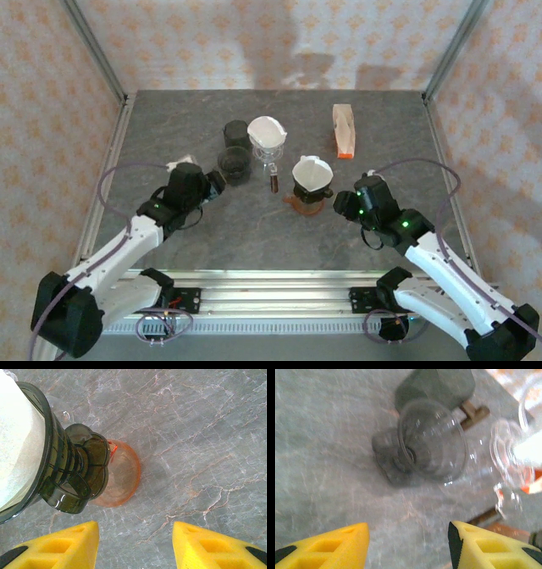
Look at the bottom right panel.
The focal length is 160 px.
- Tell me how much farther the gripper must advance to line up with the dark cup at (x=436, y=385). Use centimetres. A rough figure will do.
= 16
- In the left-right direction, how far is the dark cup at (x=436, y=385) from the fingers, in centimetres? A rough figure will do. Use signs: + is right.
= 3
